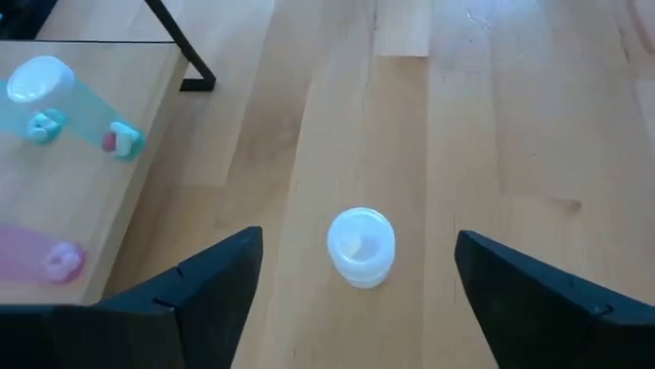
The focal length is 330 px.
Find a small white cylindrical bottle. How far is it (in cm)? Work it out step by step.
Position in the image: (360, 246)
Endpoints: (326, 248), (395, 248)
Span in the image = 395 − 326 = 69 px
Actual span ≈ 3.2 cm
Distance from the camera = focal length × actual span ÷ span in the image = 330 × 3.2 ÷ 69 = 15.3 cm
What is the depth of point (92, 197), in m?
0.19
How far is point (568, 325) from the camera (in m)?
0.06
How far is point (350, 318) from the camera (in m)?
0.20
